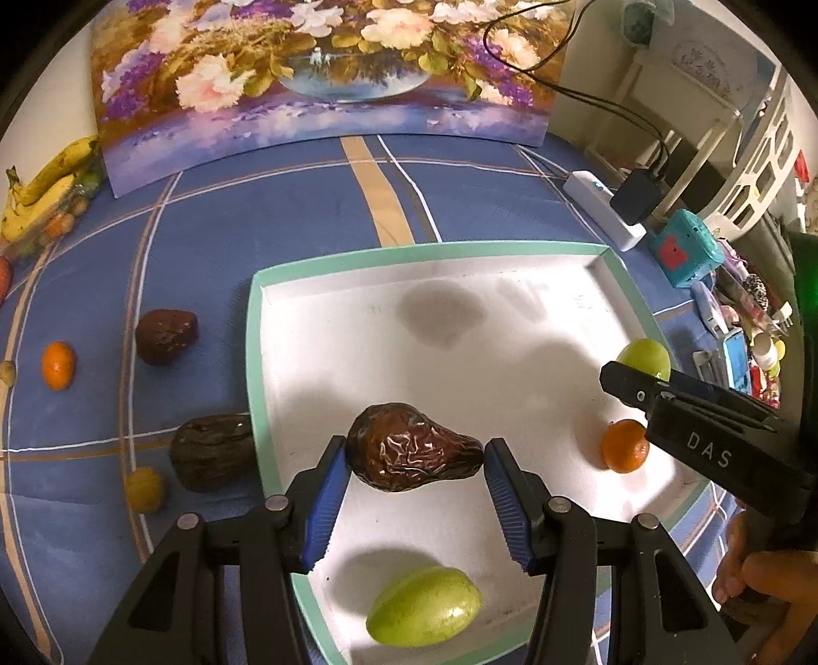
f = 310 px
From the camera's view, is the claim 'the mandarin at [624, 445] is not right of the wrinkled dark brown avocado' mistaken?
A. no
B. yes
B. yes
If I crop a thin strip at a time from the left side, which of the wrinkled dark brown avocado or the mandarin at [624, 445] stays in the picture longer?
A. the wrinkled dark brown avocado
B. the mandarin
B. the mandarin
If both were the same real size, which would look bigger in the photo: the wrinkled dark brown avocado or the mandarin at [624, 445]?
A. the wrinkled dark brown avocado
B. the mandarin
A. the wrinkled dark brown avocado
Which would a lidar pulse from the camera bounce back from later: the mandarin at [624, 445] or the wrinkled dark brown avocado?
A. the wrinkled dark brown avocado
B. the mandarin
B. the mandarin
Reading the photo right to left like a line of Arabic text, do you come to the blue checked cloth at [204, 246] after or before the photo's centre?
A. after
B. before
A. after
